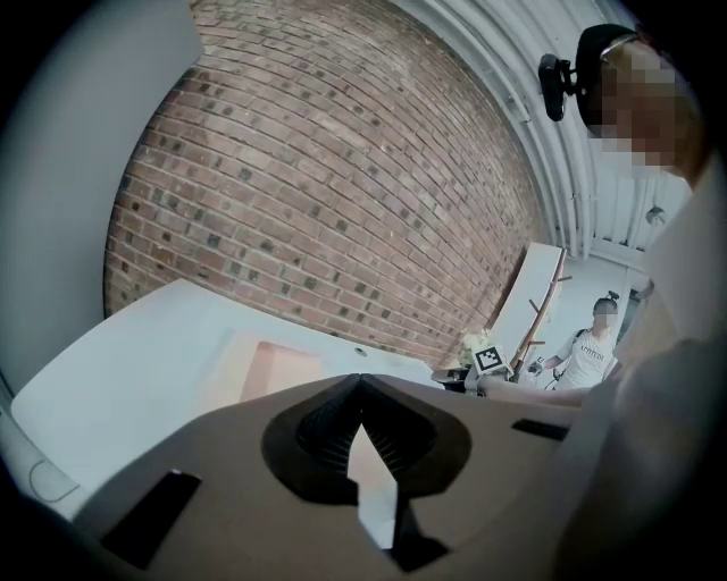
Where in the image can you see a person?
[590,342]

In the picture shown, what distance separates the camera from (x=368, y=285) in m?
0.70

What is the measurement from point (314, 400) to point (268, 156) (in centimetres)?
65.8

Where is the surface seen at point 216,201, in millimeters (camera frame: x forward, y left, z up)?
(413, 461, 281)

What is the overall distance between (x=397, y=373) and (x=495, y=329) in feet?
3.21

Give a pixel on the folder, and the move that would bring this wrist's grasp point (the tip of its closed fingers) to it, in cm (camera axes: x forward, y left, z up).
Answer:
(274,369), offset (25.6, 21.7, -14.0)

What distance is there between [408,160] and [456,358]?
1325 mm

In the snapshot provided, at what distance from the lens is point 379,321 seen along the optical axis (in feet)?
2.59

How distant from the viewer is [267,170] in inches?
17.43

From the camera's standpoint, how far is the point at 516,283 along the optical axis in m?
1.07

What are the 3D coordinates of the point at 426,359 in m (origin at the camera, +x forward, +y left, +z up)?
(1.025, -0.422, -0.453)

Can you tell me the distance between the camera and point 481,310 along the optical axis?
3.586 feet

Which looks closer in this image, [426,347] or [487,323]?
[426,347]

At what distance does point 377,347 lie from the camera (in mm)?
837

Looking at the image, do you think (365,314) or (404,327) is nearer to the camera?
(365,314)

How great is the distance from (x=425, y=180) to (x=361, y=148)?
304 mm

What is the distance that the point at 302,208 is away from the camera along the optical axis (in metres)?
0.52

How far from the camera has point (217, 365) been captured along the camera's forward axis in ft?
0.76

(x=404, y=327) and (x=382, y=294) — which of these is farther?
(x=404, y=327)
